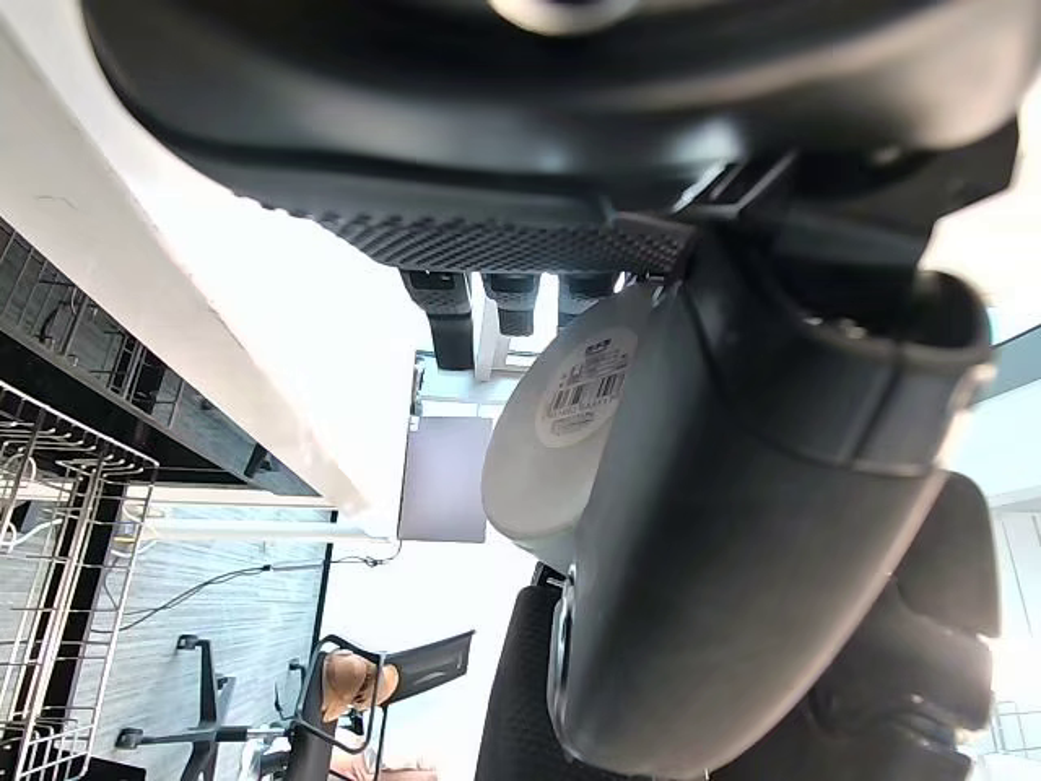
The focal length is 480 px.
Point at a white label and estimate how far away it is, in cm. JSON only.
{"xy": [583, 394], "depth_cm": 9.6}
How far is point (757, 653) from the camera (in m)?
0.06
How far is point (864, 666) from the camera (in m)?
0.10
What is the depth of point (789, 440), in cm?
4.6
